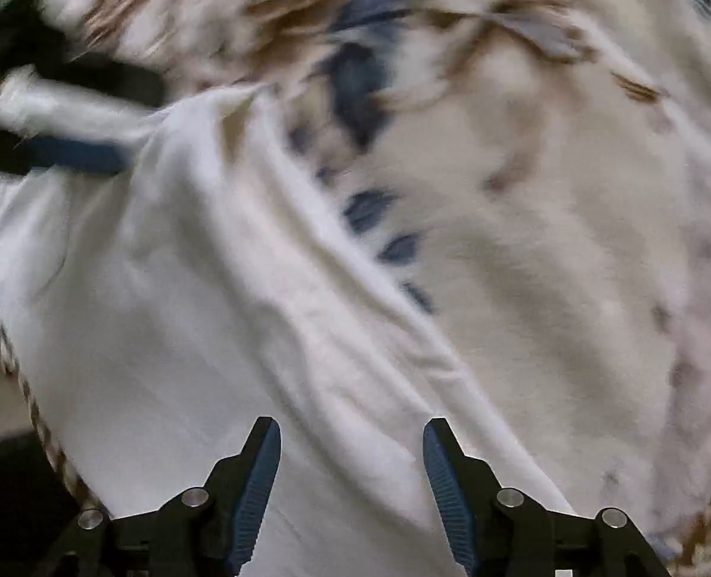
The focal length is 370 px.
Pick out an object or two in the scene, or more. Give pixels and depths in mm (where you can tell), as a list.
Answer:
- pants (209, 345)
- blanket (561, 226): 139 mm

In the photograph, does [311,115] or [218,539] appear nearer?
[218,539]

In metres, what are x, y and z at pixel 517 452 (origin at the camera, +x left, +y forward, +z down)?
(-0.069, 0.132, 0.067)

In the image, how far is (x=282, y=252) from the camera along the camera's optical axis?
16.0 cm

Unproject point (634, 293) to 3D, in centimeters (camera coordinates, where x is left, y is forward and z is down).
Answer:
(-12.4, 12.9, -0.2)

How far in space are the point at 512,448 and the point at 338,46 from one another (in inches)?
8.61

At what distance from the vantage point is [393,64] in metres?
0.162

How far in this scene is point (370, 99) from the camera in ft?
0.541

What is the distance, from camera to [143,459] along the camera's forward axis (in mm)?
171

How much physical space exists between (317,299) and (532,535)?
0.397ft

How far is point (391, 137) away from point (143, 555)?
17.9cm

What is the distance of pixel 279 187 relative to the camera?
0.167 metres

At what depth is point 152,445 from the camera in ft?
0.559

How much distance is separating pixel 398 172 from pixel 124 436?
21.2 cm

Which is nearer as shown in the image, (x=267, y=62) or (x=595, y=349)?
(x=595, y=349)

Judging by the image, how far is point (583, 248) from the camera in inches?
5.36

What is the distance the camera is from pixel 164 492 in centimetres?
16.7
